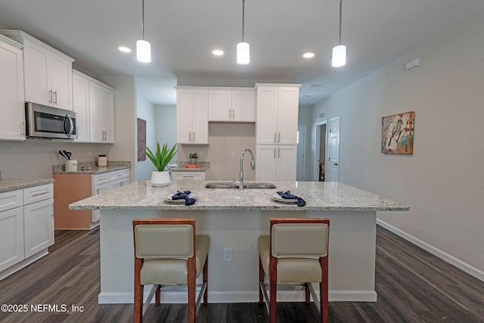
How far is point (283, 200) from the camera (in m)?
1.786
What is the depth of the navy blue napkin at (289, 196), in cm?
180.4
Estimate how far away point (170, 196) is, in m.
1.731
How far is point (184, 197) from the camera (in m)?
1.746
